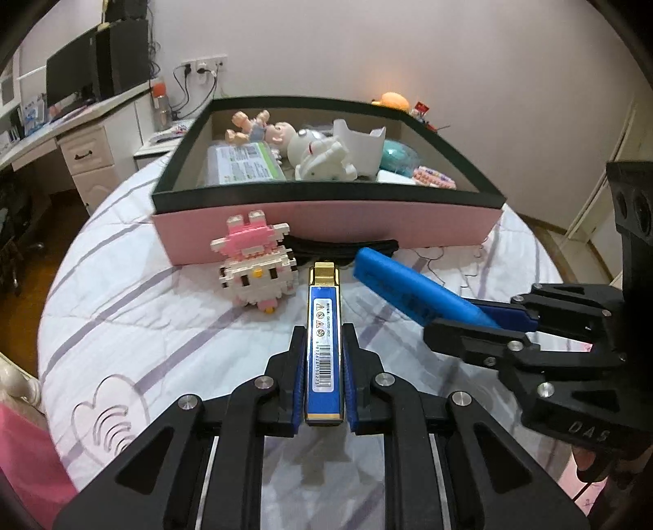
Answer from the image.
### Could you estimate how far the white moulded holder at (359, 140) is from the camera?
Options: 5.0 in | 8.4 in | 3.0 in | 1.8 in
8.4 in

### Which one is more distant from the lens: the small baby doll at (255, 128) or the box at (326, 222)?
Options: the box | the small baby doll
the small baby doll

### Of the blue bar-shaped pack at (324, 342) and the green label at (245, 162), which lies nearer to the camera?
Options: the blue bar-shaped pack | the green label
the blue bar-shaped pack

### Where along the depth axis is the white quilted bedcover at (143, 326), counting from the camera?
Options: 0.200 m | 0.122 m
0.122 m

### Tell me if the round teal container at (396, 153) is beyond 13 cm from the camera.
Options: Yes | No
Yes

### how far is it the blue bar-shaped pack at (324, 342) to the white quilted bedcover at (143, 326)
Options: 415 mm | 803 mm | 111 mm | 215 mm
111 mm

